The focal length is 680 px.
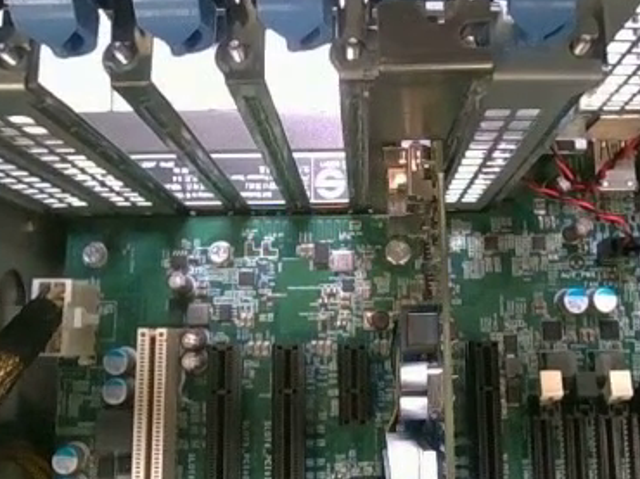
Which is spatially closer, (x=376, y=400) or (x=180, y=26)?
(x=180, y=26)

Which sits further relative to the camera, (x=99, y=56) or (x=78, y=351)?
(x=78, y=351)

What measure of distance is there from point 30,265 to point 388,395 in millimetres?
123

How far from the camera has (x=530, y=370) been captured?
215mm

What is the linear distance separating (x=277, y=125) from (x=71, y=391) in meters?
0.13

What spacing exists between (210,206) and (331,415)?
7.8 cm

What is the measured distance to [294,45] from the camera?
117 millimetres

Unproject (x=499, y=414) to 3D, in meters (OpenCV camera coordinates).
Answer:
(0.056, 0.055, 0.209)

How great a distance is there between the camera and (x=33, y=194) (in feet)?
0.67

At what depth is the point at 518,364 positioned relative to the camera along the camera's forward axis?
8.51 inches

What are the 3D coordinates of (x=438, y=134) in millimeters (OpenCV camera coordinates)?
(27, -24, 153)

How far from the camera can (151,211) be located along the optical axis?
0.23m

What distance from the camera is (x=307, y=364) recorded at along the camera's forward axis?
0.22 meters

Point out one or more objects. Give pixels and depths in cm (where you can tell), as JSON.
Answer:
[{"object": "gpu", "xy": [417, 369]}, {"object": "green motherboard", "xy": [312, 291], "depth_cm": 22.5}]

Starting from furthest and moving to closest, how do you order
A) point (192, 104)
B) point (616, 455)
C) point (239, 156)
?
point (616, 455) → point (239, 156) → point (192, 104)

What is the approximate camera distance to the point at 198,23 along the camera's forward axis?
11.4 cm

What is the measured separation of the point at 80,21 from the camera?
0.378 ft

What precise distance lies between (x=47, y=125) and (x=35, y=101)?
12mm
